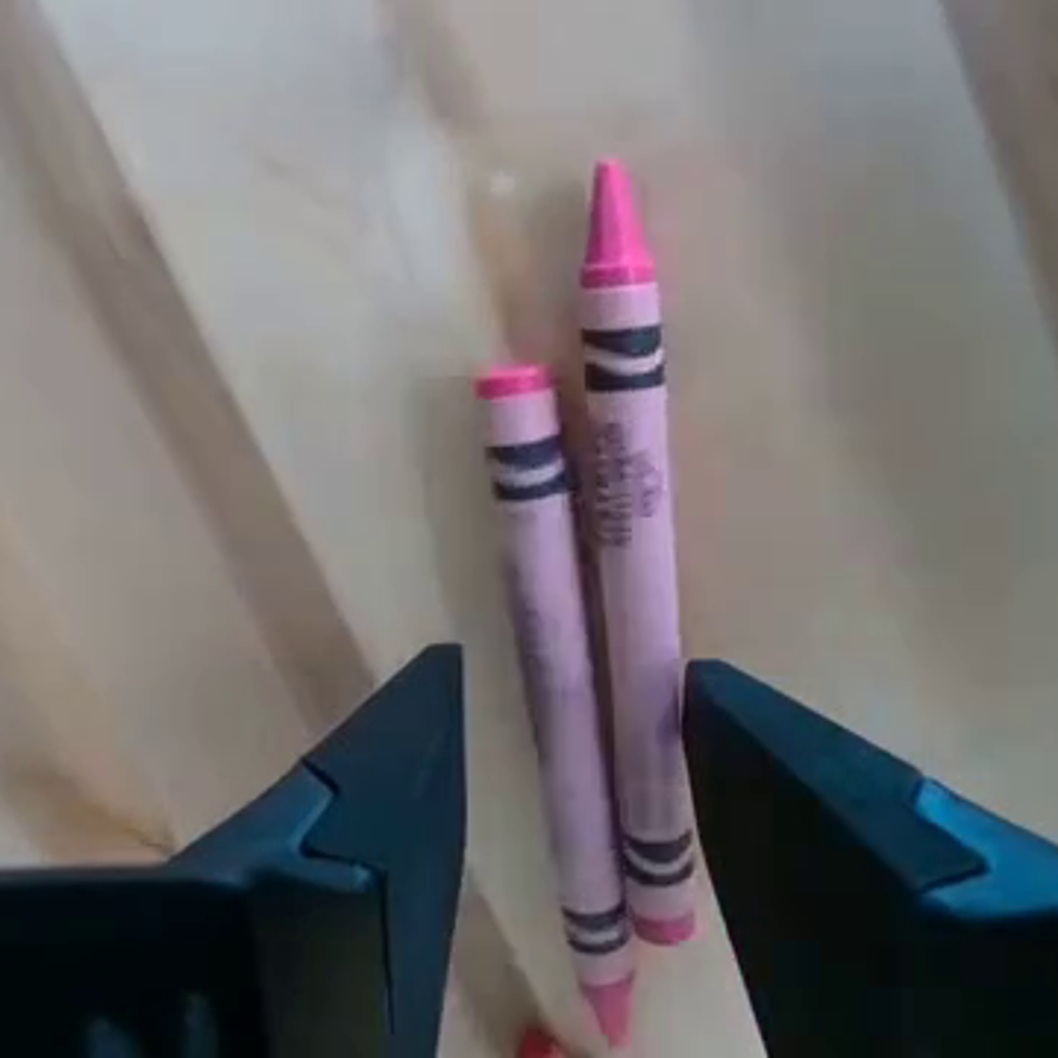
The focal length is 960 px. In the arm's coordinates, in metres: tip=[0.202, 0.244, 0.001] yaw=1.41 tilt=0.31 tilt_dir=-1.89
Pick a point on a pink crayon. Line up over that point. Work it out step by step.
Pink crayon: at (624, 357)
Spot straight below the gripper: (612, 671)
Error right in the image ~ 0.000 m
Error up in the image ~ 0.037 m
Image right, in the arm's axes = (cos(yaw), sin(yaw)) = (cos(1.41), sin(1.41)) = (0.160, 0.987)
Image up, in the arm's axes = (-sin(yaw), cos(yaw)) = (-0.987, 0.160)
Move = error right * image right + error up * image up = 0.000 * (0.160, 0.987) + 0.037 * (-0.987, 0.160) = (-0.037, 0.006) m
New position = tip + move = (0.202, 0.244) + (-0.037, 0.006) = (0.165, 0.250) m
Length of the move = sqrt((-0.037)**2 + 0.006**2) = 0.037 m
Lined up before moving (within 0.02 m)? 0.037 >= 0.02, so no
